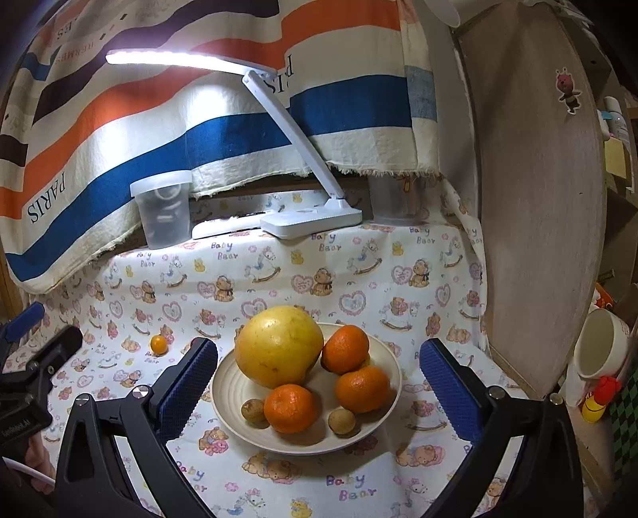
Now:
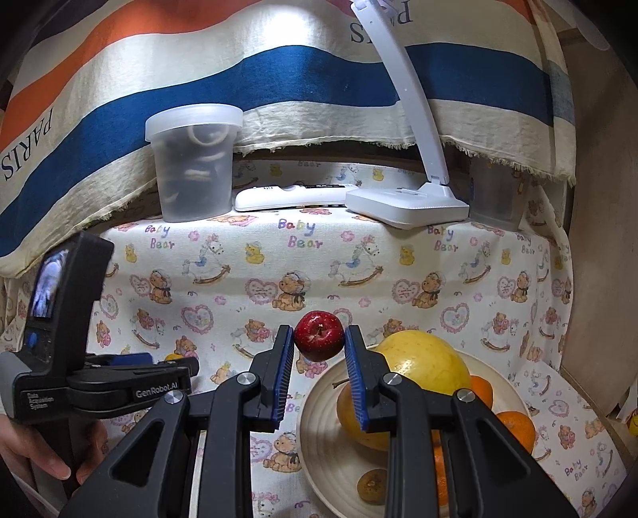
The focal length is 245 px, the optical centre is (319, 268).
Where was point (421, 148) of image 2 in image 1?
[316, 174]
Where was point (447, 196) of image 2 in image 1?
[340, 207]
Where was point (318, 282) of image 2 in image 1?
[239, 281]
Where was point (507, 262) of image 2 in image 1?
[399, 253]
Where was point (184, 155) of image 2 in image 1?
[155, 207]
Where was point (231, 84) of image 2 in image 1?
[183, 148]
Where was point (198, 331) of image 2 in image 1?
[173, 320]
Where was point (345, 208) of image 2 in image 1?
[261, 229]
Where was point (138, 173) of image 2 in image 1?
[130, 218]
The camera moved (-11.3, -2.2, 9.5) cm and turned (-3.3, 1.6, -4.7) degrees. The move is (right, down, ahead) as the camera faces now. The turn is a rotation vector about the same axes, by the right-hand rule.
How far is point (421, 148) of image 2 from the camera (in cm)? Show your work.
In image 1: (316, 174)
Lens distortion: too large to triangulate
Estimated depth ≈ 22.6 cm
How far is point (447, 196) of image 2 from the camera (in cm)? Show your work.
In image 1: (340, 207)
Lens distortion: too large to triangulate
Estimated depth ≈ 23.7 cm
